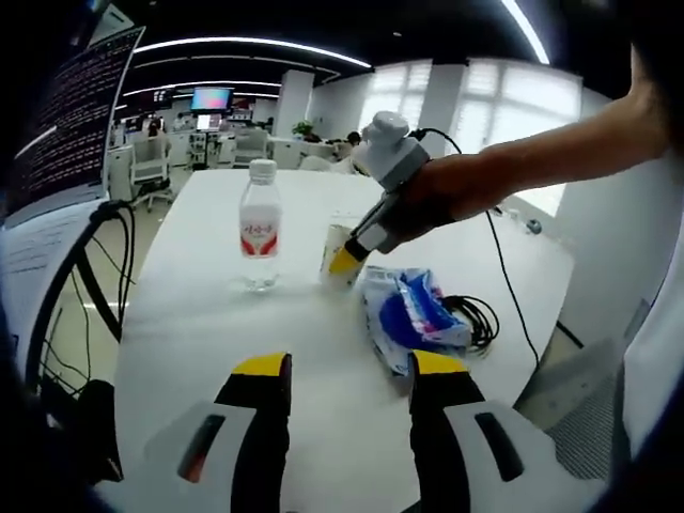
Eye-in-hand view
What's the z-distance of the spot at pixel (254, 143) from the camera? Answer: about 2655 millimetres
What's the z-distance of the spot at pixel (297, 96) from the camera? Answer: about 4805 millimetres
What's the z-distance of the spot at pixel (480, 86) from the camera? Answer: about 2021 millimetres
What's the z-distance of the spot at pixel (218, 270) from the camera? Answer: about 319 millimetres
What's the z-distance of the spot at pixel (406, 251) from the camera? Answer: about 510 millimetres
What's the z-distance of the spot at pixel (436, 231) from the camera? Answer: about 682 millimetres
